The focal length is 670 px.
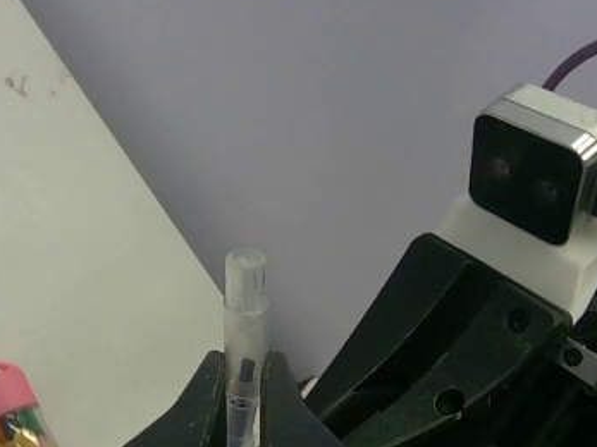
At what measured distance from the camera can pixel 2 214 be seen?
1.865 feet

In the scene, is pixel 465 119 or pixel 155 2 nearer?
pixel 465 119

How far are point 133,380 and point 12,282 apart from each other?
132 mm

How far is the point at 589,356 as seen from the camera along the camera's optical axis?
0.211m

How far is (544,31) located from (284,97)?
265 mm

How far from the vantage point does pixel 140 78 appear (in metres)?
0.794

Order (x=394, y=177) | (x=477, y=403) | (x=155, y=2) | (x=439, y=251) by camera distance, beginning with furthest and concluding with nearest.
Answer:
(x=155, y=2), (x=394, y=177), (x=439, y=251), (x=477, y=403)

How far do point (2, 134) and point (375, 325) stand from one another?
0.517 m

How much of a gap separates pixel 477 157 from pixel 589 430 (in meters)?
0.163

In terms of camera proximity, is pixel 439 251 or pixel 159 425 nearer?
pixel 159 425

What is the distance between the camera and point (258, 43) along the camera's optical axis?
0.741m

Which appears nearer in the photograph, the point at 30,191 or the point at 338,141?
the point at 30,191

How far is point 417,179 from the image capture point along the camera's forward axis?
71.4cm

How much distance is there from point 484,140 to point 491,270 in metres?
0.043

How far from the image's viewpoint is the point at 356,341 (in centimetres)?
21.9

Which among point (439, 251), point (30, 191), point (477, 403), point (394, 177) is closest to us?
point (477, 403)

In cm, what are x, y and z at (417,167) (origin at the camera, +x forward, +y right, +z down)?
(71.1, 12.3, -5.7)

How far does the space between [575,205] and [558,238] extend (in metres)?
0.013

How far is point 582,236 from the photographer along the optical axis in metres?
0.223

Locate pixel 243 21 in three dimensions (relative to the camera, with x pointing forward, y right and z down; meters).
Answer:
(0.741, -0.060, -0.215)

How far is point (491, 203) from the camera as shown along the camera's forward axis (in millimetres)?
231

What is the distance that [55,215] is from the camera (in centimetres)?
62.1

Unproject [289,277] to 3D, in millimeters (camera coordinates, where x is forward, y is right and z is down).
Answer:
(782, -10, 64)
